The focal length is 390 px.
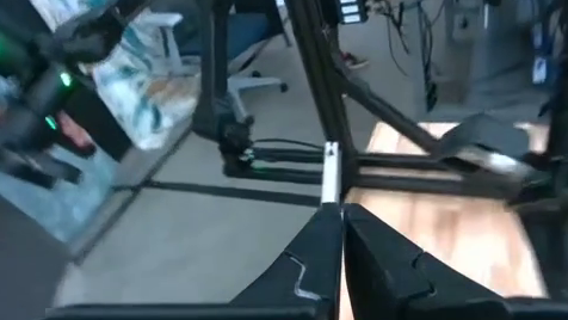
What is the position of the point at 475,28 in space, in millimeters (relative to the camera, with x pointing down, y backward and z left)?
(-800, -2253, -1163)

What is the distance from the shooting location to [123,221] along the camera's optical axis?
2.25m

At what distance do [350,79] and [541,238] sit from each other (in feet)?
1.23

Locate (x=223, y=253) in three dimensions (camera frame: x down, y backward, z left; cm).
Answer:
(43.3, -181.8, 27.5)

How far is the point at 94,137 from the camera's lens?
8.095 ft

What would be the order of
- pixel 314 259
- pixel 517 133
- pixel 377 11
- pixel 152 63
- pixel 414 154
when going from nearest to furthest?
pixel 314 259, pixel 517 133, pixel 414 154, pixel 377 11, pixel 152 63

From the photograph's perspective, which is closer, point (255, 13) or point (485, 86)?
point (485, 86)

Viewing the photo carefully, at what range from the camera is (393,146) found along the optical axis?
0.72 m

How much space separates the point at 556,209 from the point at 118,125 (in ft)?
9.08

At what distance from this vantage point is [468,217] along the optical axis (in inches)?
22.36

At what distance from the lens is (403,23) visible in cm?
161.2

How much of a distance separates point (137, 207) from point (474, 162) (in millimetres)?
2314

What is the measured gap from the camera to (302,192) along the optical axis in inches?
77.36

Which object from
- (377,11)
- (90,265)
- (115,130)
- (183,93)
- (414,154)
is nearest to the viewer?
(414,154)

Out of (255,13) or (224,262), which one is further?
(255,13)

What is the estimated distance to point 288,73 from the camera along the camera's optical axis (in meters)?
3.00

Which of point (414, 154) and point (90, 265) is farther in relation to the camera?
point (90, 265)

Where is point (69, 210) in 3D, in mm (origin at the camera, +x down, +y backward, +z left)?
(284, -2246, 1196)

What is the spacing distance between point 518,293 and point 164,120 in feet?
9.35

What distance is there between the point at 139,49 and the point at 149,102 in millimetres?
374

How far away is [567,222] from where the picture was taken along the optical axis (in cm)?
19.7

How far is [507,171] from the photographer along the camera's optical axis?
0.706ft

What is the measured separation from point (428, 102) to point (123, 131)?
199.4 centimetres
